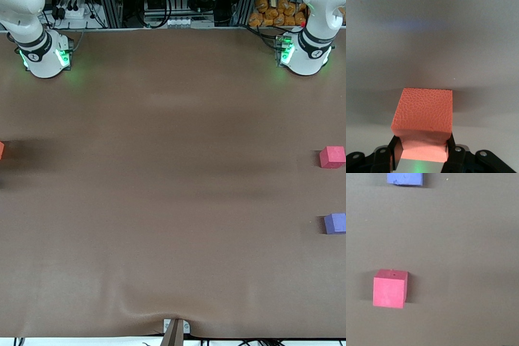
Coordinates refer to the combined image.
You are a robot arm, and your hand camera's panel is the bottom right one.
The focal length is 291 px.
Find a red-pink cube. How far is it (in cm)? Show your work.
Position in the image: (390, 290)
Edges: (388, 307), (391, 269)
Size in pixels = sqrt((391 - 388)^2 + (307 - 269)^2) = 38 px
Physical size ≈ 7.6 cm
Depth = focal length * physical size / size in pixels = 291 * 7.6 / 38 = 58.2 cm
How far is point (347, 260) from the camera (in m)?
0.612
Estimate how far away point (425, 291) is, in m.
0.623
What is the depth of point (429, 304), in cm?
62.9
